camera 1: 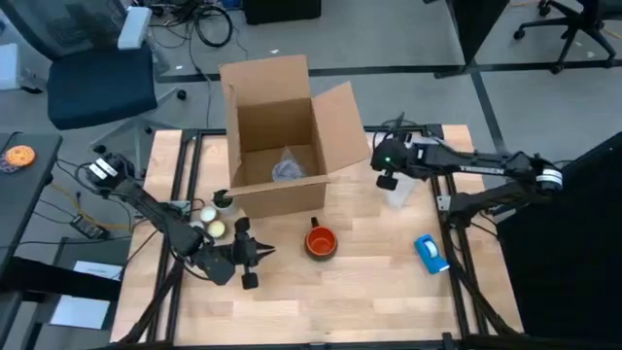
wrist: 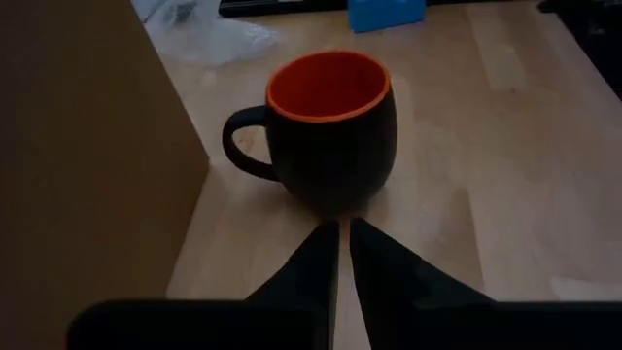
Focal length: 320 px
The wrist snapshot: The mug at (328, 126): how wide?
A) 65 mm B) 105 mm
B) 105 mm
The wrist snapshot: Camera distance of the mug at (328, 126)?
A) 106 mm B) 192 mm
B) 192 mm
